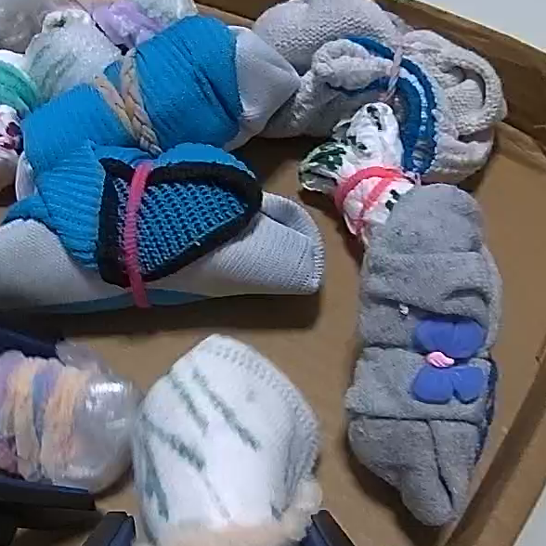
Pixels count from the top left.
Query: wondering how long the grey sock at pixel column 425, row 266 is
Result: 0.079 m
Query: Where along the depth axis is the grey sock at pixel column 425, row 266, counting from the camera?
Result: 0.148 m
